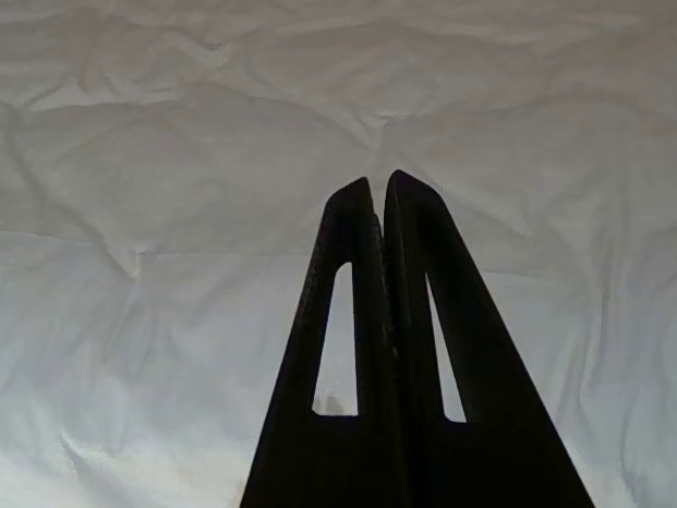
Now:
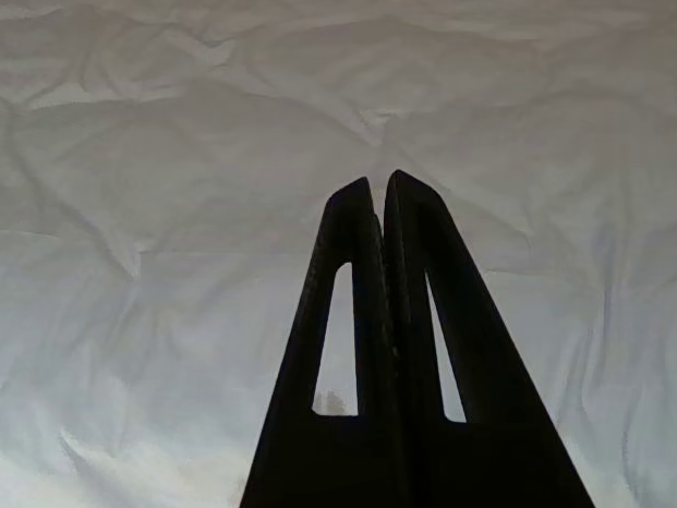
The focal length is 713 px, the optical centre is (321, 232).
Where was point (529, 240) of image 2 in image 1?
[527, 242]
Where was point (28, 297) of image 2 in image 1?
[29, 298]
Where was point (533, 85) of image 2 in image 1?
[532, 88]
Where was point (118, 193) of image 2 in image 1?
[118, 195]
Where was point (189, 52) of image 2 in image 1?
[189, 55]
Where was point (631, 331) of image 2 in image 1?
[629, 333]
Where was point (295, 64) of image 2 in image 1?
[295, 67]
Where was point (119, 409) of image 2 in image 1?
[119, 409]
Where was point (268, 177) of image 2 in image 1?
[268, 179]
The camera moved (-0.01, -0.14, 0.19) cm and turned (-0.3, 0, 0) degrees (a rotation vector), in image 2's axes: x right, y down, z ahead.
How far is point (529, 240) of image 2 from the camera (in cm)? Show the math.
Match in image 1: (527, 242)
Lens distortion: small
With the camera's turn undone = (527, 242) rotated by (0.3, 0, 0) degrees = (527, 238)
Parallax in x = 527 − 529 = -2 px, too small to triangulate
Depth ≈ 46.9 cm
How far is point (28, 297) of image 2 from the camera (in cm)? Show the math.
Match in image 1: (29, 298)
Lens distortion: small
With the camera's turn undone = (29, 298) rotated by (0.3, 0, 0) degrees = (29, 294)
Parallax in y = 294 − 297 = -3 px, too small to triangulate
Depth ≈ 44.6 cm
